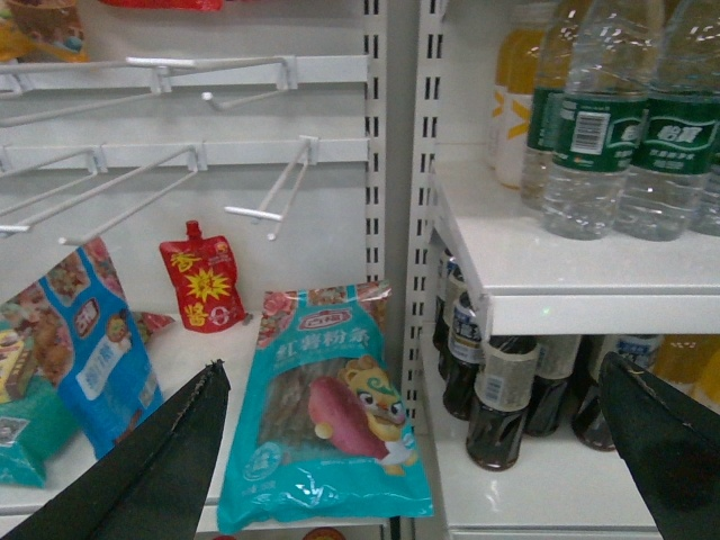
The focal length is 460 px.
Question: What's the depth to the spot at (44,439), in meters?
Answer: 0.479

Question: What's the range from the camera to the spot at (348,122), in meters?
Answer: 0.612

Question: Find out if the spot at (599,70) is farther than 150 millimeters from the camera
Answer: yes

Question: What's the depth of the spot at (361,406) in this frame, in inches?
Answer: 19.9

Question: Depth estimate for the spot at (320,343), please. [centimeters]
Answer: 60.3

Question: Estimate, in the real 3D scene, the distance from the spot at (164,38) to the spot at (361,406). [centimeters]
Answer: 49.6

